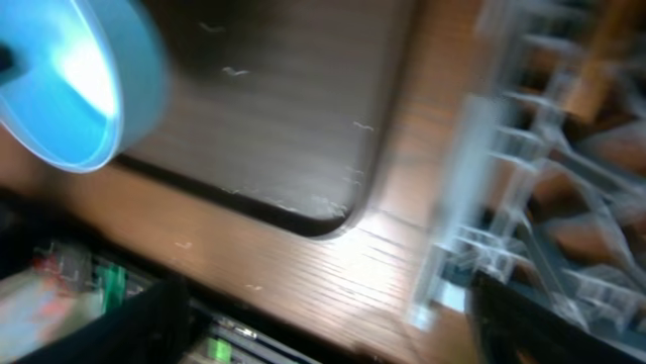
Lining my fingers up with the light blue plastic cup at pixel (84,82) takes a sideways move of 17 centimetres to the left.
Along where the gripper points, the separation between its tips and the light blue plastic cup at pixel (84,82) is 17 centimetres.
